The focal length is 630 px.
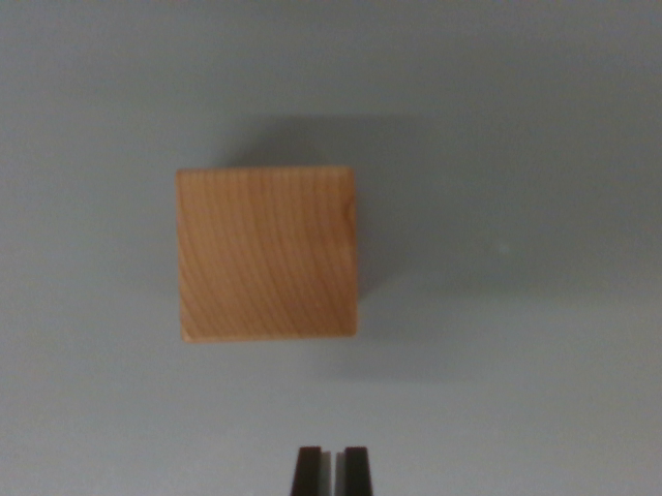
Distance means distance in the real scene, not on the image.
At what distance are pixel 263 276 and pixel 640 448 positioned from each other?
14.1 cm

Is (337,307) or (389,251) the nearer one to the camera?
(337,307)

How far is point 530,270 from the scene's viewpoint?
0.204m

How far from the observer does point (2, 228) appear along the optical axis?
19.3cm

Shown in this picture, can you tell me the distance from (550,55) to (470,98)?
0.029 metres

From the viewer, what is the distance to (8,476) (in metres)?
0.195

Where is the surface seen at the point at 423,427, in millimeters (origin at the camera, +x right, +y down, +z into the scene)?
(28, 55, 203)

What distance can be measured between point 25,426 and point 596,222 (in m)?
0.190

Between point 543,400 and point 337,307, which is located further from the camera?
point 543,400

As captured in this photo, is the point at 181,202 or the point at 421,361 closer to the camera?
the point at 181,202

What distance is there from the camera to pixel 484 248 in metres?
0.203

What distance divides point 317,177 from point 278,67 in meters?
0.058

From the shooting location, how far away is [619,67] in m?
0.204

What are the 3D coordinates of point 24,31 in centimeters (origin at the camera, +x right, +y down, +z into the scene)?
(-9.3, -6.7, 19.1)

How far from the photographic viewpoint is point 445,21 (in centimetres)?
20.0

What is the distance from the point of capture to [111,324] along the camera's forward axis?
0.642ft

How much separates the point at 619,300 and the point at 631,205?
0.031m

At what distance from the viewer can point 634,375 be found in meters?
0.207

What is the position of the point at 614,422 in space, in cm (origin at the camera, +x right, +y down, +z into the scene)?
(9.1, 5.4, 20.7)

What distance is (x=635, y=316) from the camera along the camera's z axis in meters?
0.207
